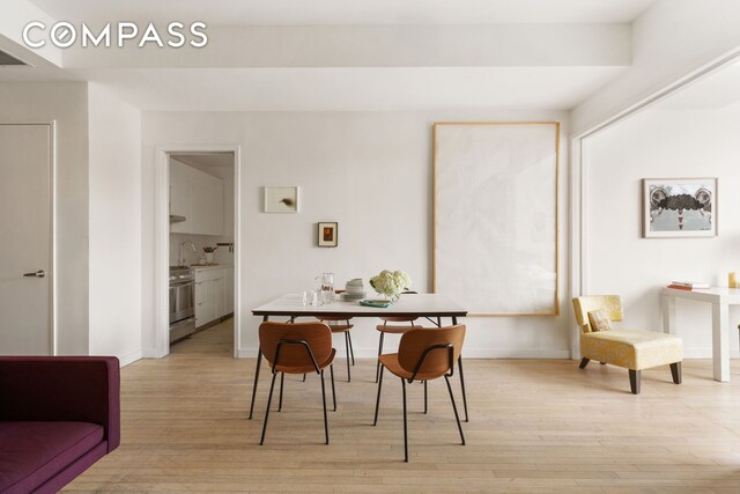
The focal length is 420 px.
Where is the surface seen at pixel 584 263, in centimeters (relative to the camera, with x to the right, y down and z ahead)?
(225, 17, 440)

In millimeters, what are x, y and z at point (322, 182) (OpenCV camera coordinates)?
(-513, -693, 4480)

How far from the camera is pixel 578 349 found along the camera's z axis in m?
4.44

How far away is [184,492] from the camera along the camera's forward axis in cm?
205

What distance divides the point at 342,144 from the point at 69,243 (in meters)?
2.69

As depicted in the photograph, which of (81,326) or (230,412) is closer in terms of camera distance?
(230,412)

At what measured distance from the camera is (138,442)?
2.57m

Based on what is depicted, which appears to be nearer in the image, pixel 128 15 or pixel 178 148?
pixel 128 15

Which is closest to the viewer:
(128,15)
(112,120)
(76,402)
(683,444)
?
(76,402)

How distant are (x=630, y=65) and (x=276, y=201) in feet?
11.2

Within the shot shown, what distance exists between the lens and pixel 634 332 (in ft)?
12.9

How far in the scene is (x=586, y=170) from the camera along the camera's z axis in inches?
174

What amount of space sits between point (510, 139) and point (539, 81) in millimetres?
835

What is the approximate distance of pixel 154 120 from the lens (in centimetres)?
449

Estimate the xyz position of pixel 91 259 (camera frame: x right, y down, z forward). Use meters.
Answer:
(-2.46, 0.11, 3.71)

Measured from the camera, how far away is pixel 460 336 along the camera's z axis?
2.46m

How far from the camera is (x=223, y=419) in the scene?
2904mm

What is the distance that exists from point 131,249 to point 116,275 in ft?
1.19

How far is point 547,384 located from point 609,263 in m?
1.67

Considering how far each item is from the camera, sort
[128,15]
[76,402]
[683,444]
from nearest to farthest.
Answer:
[76,402] → [683,444] → [128,15]

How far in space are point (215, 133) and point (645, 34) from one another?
398 centimetres

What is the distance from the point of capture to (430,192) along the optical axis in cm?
447
